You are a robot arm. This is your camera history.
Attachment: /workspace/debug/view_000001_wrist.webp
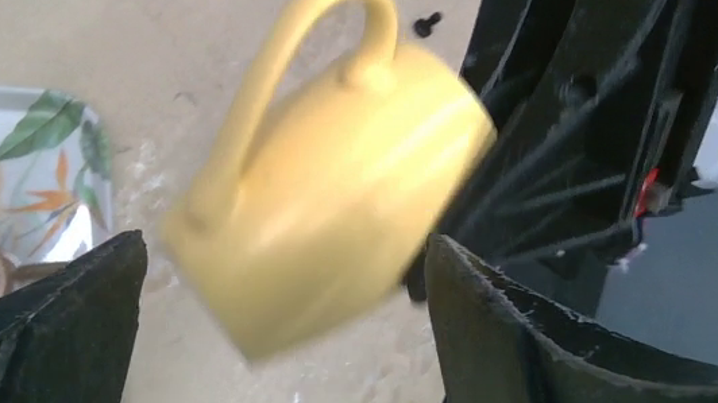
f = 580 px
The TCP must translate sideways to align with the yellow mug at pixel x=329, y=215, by 12 mm right.
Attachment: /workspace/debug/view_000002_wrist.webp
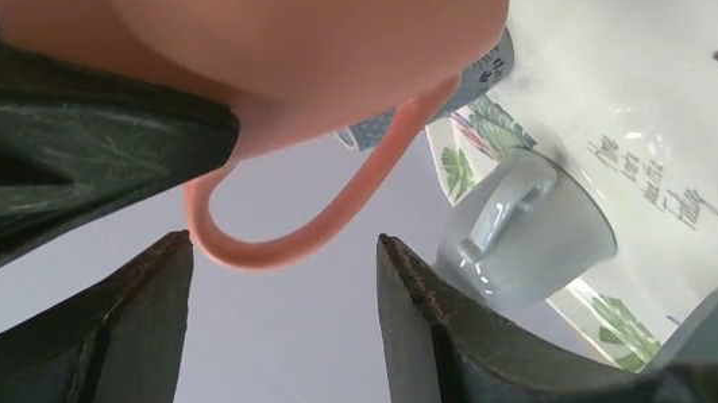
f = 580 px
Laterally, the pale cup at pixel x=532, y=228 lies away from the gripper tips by 124 mm right.
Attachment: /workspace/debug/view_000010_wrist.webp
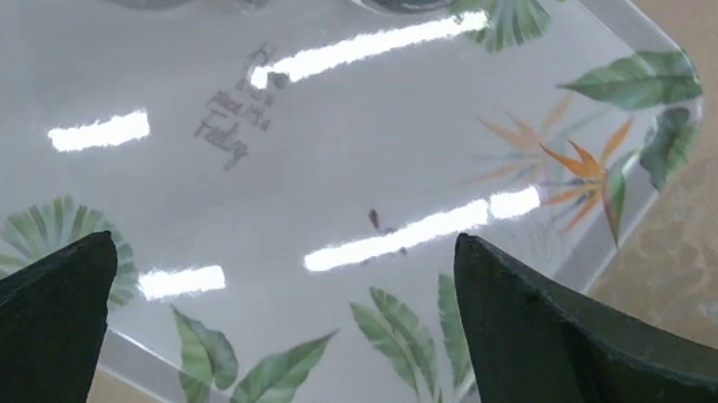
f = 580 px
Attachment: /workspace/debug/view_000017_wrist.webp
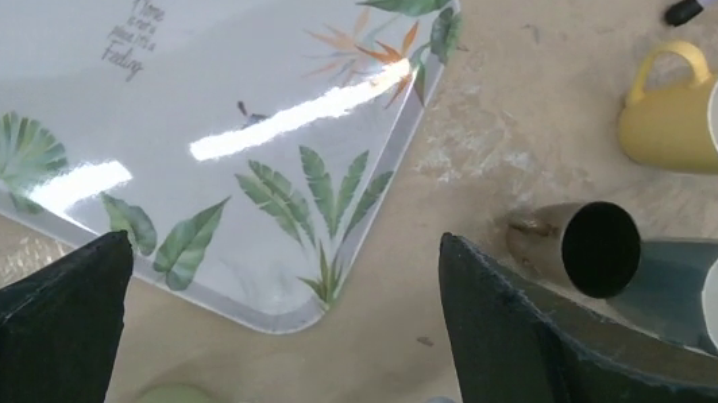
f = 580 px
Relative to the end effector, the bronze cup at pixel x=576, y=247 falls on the right.
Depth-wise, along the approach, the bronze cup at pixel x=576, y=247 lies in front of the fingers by 163 mm.
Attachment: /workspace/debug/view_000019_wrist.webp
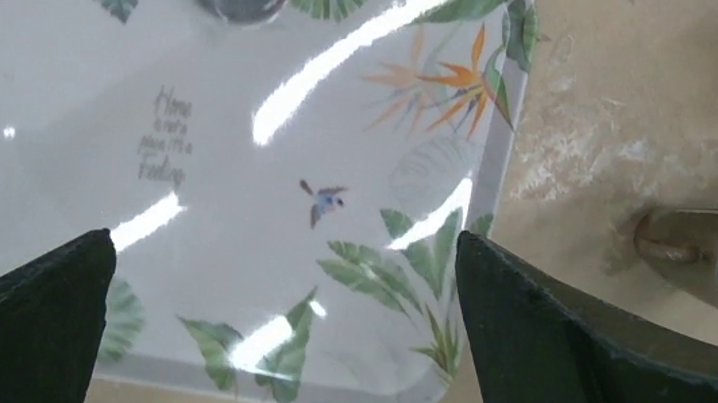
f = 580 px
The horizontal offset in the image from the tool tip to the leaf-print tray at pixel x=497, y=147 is 127 mm right.
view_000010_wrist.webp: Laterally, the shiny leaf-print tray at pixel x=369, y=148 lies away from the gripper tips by 36 mm right.
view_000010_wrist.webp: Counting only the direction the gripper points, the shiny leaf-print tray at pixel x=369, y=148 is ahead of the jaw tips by 121 mm.
